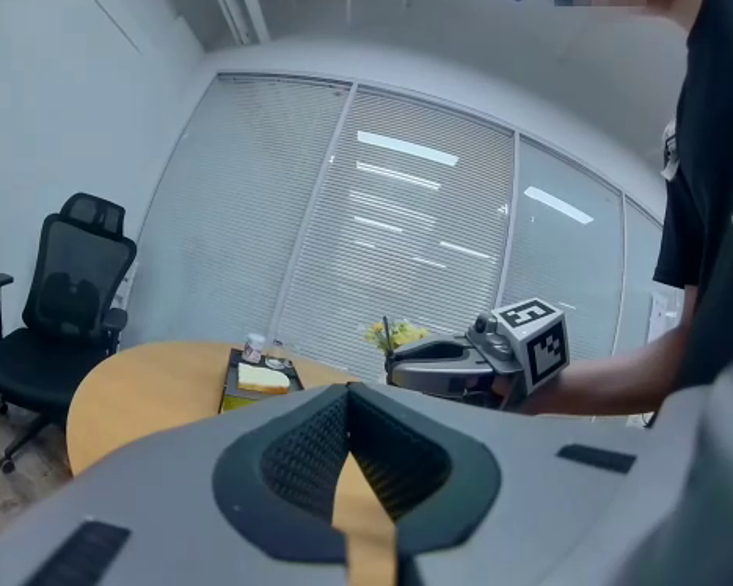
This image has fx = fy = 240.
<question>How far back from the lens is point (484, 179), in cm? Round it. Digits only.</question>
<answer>122</answer>
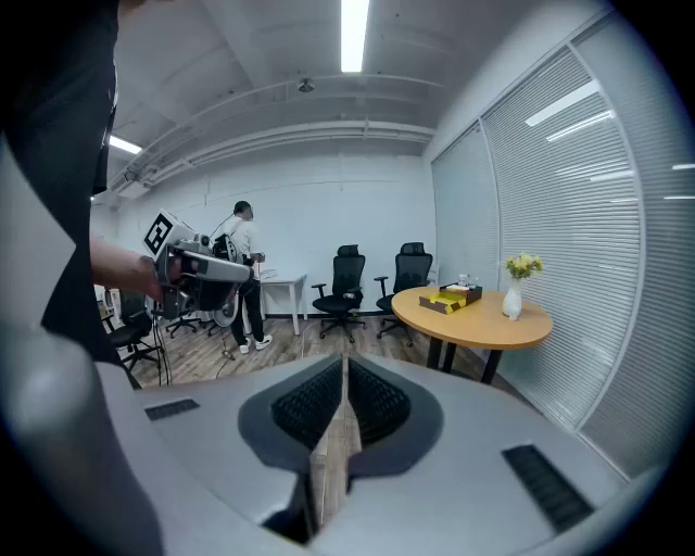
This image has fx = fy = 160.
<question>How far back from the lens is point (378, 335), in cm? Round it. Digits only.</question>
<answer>193</answer>
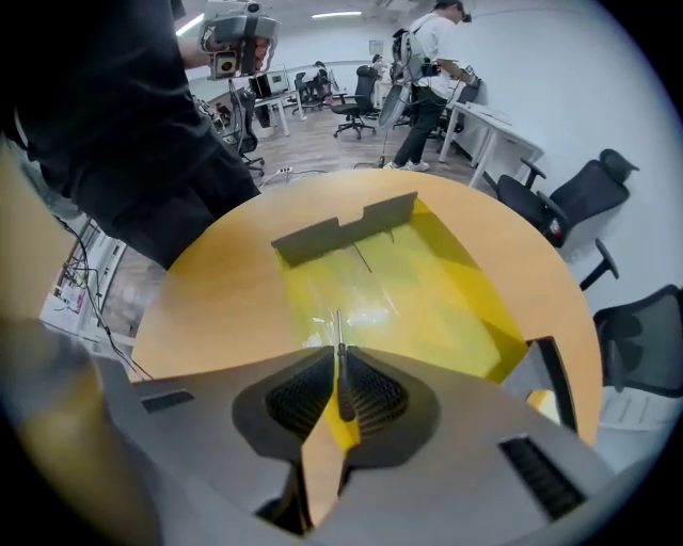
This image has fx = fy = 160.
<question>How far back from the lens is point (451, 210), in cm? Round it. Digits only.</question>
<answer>25</answer>
